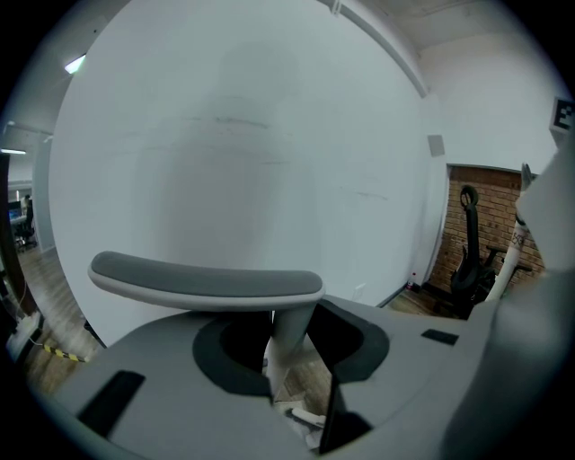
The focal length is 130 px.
1. Which sits closer to the camera, pixel (281, 201) or pixel (213, 155), in this frame?
pixel (213, 155)
2. Looking at this photo, is pixel (201, 199) or pixel (296, 260) farther from where the picture was taken?
pixel (296, 260)
3. How far apart, point to point, are pixel (296, 260) and pixel (201, 199)?
approximately 328 millimetres
4. Between pixel (404, 257) and pixel (250, 149), what's closest to the camera?
pixel (250, 149)
5. Checking: how far is pixel (301, 201) from my camera right now?
approximately 399 millimetres
6. If you measured straight from pixel (250, 149) to pixel (404, 257) with a ruler, what would you get?
approximately 1287 millimetres
